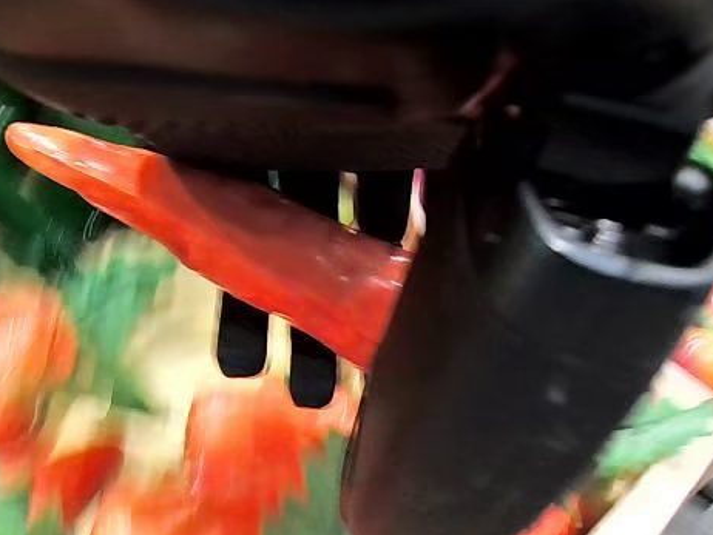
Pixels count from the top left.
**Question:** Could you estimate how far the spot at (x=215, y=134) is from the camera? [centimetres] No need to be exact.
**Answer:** 7cm

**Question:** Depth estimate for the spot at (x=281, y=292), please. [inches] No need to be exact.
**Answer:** 4in

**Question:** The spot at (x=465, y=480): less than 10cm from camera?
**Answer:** yes

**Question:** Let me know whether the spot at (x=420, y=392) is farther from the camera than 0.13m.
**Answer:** no

